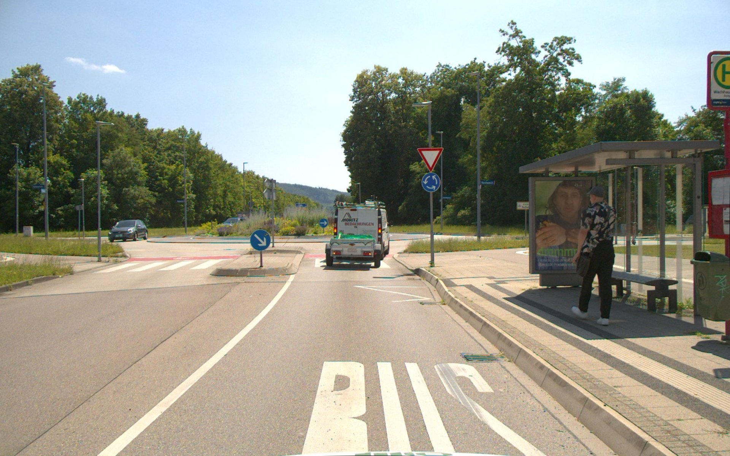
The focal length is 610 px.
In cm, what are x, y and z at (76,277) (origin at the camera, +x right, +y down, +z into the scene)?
(-896, 153, 1866)

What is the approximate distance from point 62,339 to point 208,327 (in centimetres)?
192

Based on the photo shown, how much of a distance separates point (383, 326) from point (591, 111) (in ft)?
185

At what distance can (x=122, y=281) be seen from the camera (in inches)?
662

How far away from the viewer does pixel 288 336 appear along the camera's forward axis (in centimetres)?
837

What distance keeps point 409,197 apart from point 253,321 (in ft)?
231

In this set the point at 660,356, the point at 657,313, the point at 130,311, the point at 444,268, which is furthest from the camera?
the point at 444,268

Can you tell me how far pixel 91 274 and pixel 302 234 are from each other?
19.5 meters

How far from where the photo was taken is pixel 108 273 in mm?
19661

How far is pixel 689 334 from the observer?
723 cm

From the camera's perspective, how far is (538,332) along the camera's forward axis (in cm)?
785

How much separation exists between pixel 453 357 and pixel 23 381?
4543 millimetres

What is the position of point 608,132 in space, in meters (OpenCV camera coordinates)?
(21.90, -8.10, 56.53)

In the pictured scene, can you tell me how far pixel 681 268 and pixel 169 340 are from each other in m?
12.6

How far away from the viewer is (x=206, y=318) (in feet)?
32.1

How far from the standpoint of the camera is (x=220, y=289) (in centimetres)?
1413

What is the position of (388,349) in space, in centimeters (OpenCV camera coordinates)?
(21, 146, 753)

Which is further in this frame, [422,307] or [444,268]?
[444,268]

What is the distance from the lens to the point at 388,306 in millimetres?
11717

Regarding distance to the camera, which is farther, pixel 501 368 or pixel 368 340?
pixel 368 340

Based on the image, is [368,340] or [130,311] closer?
[368,340]

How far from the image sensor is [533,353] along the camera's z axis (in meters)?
6.60

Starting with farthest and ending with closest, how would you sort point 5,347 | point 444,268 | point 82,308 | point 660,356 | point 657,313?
point 444,268 → point 82,308 → point 657,313 → point 5,347 → point 660,356
